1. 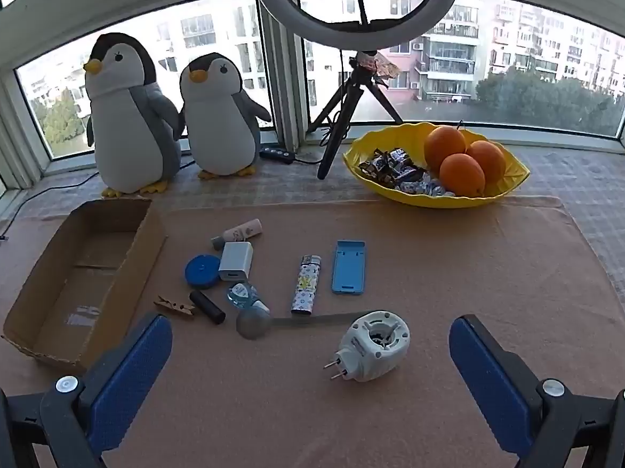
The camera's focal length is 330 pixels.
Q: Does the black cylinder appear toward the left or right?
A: left
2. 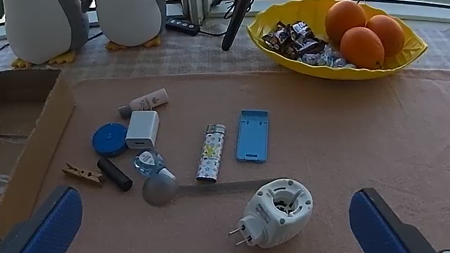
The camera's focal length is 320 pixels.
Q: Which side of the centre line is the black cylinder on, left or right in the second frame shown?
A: left
